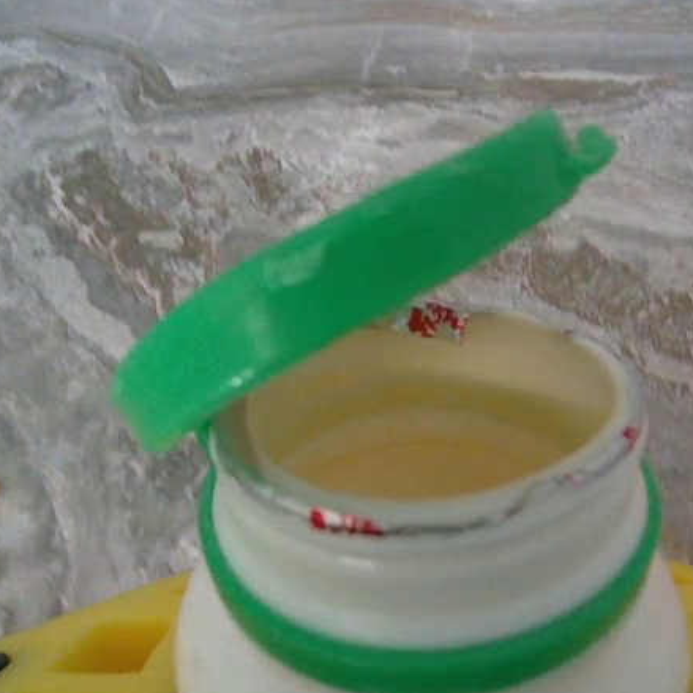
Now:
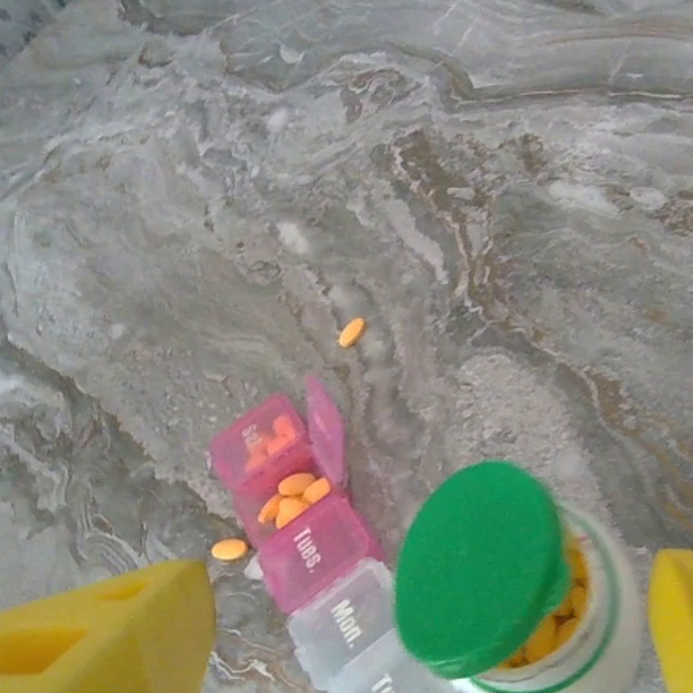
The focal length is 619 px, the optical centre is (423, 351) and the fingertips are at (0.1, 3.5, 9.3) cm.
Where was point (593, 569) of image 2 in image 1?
out of view
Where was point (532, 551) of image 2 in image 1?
out of view
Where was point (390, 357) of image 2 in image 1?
[46, 543]
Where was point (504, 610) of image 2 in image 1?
out of view
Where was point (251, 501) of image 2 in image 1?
out of view
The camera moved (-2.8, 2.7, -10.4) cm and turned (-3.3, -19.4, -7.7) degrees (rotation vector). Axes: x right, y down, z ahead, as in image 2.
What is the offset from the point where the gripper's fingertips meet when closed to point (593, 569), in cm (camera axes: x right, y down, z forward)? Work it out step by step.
Same point in image 1: out of view, so can't triangulate
Depth by eye ~ 12.1 cm
Right of the camera = (x - centre x) * depth / focal length = (593 - 423) * 12.1 / 619 = 3.3 cm
Down from the camera = (y - centre y) * depth / focal length = (569 - 351) * 12.1 / 619 = 4.3 cm
Offset = (right, down, depth) - fingertips = (3.3, 4.3, 12.1) - (0.1, 3.5, 9.3) = (3.2, 0.8, 2.8) cm
Would closing now pinch that exact spot? no
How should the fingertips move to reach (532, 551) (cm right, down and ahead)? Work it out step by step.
Same point in image 1: out of view, so can't triangulate
Depth by eye ~ 10.7 cm
Right of the camera = (x - centre x) * depth / focal length = (532 - 423) * 10.7 / 619 = 1.9 cm
Down from the camera = (y - centre y) * depth / focal length = (551 - 351) * 10.7 / 619 = 3.5 cm
Offset = (right, down, depth) - fingertips = (1.9, 3.5, 10.7) - (0.1, 3.5, 9.3) = (1.8, 0.0, 1.4) cm
Would closing now pinch that exact spot? maybe
